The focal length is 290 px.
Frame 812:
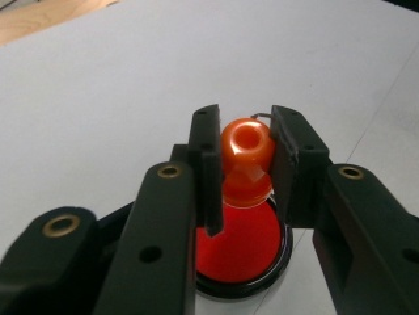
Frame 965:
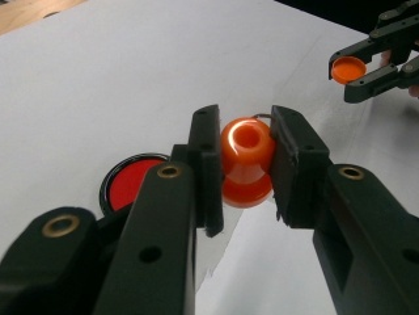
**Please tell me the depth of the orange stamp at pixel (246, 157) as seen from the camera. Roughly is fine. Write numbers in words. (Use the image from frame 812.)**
ninety-eight millimetres

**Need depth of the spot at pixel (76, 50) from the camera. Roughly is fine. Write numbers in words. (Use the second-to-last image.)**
two hundred sixty-four millimetres

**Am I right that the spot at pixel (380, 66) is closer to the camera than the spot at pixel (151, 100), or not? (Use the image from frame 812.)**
no

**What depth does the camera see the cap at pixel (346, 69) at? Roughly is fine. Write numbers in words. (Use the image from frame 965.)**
two hundred thirty-four millimetres

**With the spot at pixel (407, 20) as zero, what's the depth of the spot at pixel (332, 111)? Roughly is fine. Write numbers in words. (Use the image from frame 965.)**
seventy-eight millimetres

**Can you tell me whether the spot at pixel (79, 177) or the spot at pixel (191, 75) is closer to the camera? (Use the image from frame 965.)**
the spot at pixel (79, 177)

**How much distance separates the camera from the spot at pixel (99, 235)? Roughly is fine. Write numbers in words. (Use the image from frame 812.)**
sixty-six millimetres

